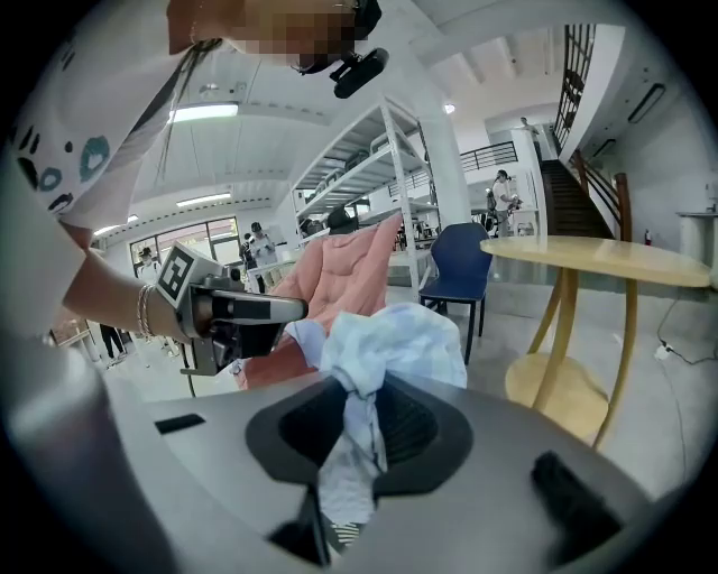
1. Compared with the spot at pixel (304, 240), is the spot at pixel (320, 239) closer to the camera? Return a boolean.
true
2. What's the distance to the spot at pixel (327, 200) from the camera position, in inches? Leave out the unit.
77
3. Check: the spot at pixel (473, 170) nearer than 400 inches to camera? Return a boolean.
true
4. Which one is more distant from the lens: the spot at pixel (398, 204) or the spot at pixel (469, 358)?
spot at pixel (398, 204)
5. Between the spot at pixel (473, 170) and the spot at pixel (398, 204), how far is it, in inches? Leave out the unit.
265
6. What distance separates the spot at pixel (491, 342) from the camera, in inches? Leave out the unit.
39
